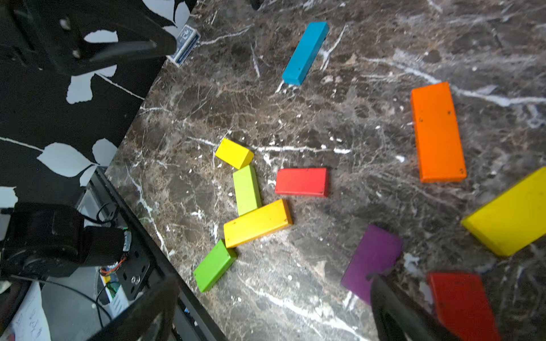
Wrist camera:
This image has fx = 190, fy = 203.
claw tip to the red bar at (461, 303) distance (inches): 5.8
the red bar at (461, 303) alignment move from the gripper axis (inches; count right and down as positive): (5.4, 2.0)
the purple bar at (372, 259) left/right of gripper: right
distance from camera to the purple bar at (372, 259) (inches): 6.7
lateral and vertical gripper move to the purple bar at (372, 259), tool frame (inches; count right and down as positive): (3.5, 2.0)
